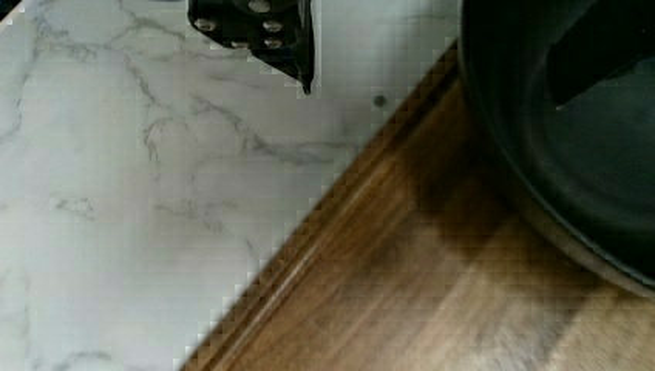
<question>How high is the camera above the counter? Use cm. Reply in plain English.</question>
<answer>The camera is at 21.4 cm.</answer>
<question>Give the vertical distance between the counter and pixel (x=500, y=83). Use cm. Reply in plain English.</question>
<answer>Its height is 3.0 cm.</answer>
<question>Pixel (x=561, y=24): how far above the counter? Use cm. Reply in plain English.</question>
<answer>It's 2.3 cm up.</answer>
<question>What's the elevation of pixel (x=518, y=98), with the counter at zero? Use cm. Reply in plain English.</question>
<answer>It's 2.1 cm up.</answer>
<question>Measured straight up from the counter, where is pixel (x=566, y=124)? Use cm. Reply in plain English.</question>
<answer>Its height is 1.5 cm.</answer>
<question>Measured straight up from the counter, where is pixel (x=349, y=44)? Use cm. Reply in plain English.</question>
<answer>It's 0.0 cm up.</answer>
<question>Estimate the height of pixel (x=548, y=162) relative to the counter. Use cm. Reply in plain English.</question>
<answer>It's 1.7 cm up.</answer>
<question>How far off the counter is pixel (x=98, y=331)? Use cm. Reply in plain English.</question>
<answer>Its height is 0.0 cm.</answer>
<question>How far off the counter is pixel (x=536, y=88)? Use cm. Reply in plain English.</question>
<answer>It's 1.8 cm up.</answer>
